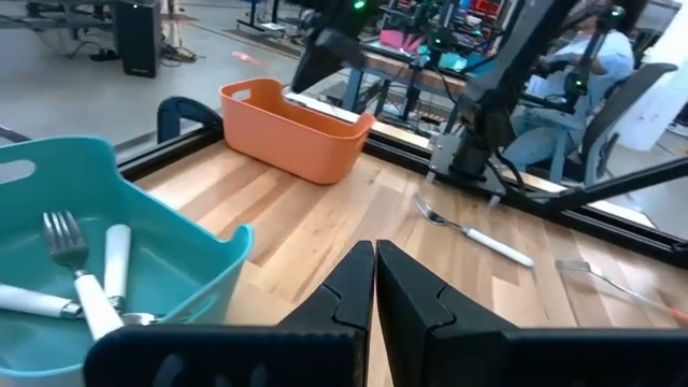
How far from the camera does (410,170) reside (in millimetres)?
589

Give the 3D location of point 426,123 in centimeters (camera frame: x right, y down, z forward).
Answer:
(75.9, -70.0, 331.1)

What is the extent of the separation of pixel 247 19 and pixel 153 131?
3849 millimetres

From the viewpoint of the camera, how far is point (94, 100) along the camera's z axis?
244.3 centimetres

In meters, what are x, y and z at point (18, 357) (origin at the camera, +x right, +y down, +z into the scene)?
(-0.198, 0.097, 0.209)

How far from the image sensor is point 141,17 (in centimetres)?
287.4

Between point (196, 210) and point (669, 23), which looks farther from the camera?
point (669, 23)

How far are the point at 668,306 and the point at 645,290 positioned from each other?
0.086 feet

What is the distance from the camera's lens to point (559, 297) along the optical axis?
39.2 centimetres

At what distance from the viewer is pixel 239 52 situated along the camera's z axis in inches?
175.89

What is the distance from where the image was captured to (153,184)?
0.391 metres

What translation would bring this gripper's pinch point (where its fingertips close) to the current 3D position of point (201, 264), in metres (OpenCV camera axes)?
(-0.128, 0.036, 0.172)

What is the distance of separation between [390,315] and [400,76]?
159.2 centimetres

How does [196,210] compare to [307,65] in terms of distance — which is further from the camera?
[307,65]

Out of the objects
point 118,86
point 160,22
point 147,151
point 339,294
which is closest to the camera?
point 339,294

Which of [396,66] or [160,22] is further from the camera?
[160,22]

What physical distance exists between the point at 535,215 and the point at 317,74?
1.320ft

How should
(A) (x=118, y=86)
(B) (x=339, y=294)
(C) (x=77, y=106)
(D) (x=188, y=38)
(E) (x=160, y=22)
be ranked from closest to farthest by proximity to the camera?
(B) (x=339, y=294) → (C) (x=77, y=106) → (A) (x=118, y=86) → (E) (x=160, y=22) → (D) (x=188, y=38)

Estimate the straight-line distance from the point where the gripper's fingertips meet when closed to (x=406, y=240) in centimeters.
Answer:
31.7

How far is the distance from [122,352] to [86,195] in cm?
34.1

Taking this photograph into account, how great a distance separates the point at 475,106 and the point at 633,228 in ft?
1.096

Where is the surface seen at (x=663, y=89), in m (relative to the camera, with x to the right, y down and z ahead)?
(3.472, -1.170, 3.770)

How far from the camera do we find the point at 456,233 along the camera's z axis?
456 mm

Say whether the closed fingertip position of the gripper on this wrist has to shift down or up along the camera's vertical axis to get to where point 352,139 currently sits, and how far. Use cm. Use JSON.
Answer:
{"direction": "up", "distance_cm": 9.2}

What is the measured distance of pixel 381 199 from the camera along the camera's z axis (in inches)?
19.05

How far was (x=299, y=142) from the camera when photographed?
1.475 ft

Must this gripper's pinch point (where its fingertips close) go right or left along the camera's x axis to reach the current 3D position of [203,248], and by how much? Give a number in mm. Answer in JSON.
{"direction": "left", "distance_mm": 123}
